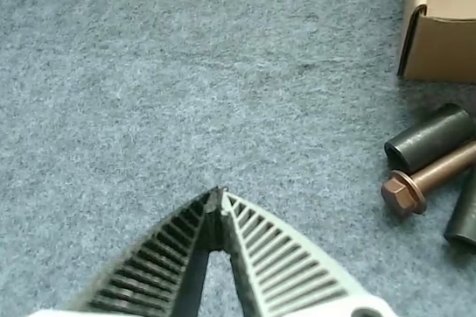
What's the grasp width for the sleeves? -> 1.7 centimeters.
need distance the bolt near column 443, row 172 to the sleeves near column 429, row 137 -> 1.6 centimeters.
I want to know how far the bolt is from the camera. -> 16.6 centimeters.
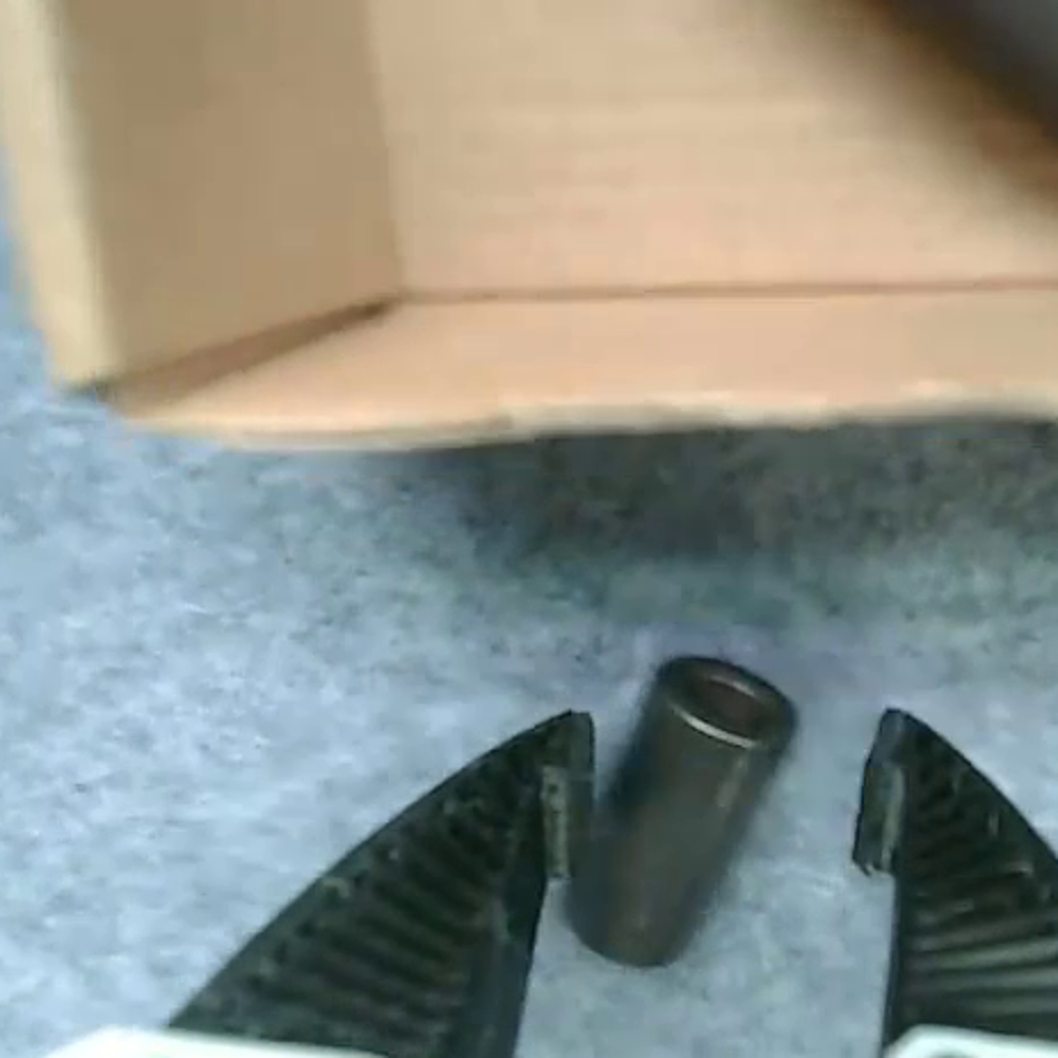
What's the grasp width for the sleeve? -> 1.7 centimeters.
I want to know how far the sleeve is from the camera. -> 11.5 centimeters.
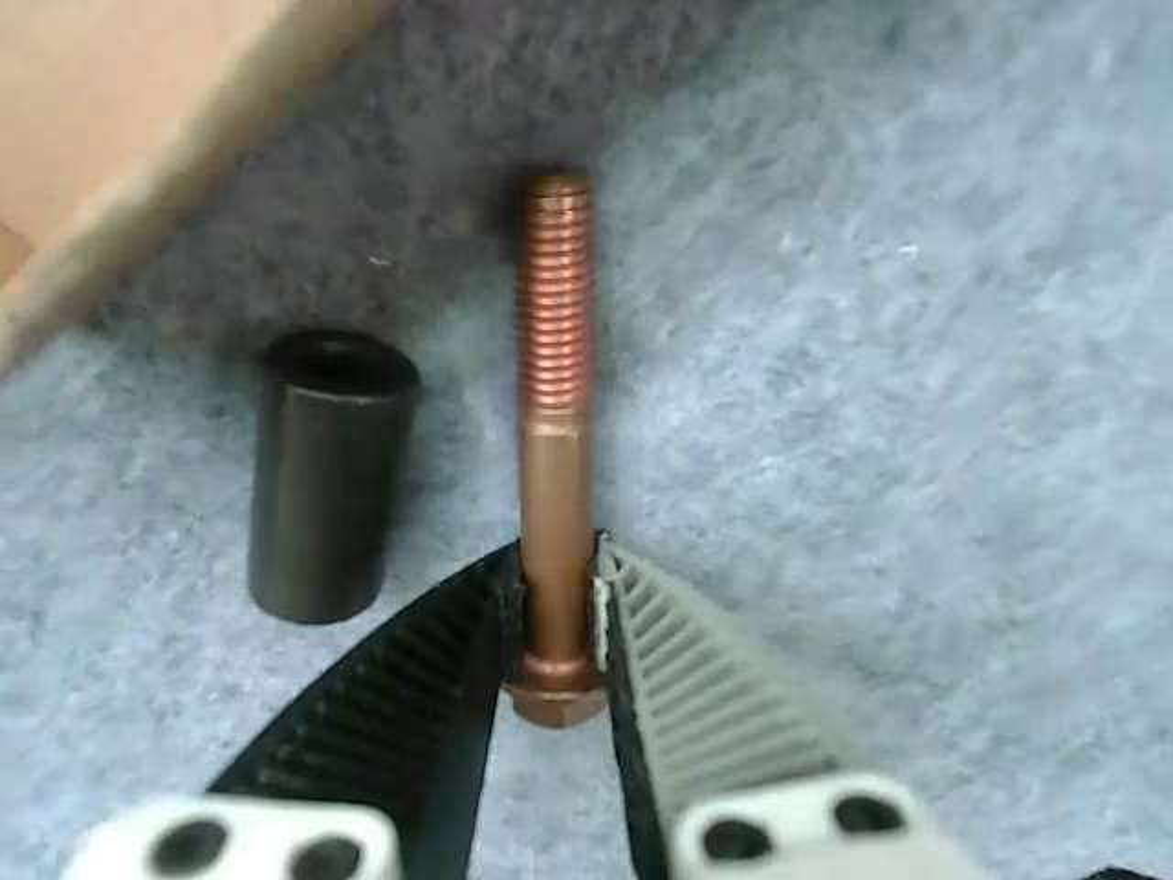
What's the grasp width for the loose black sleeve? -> 1.8 centimeters.
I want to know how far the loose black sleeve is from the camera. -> 9.7 centimeters.
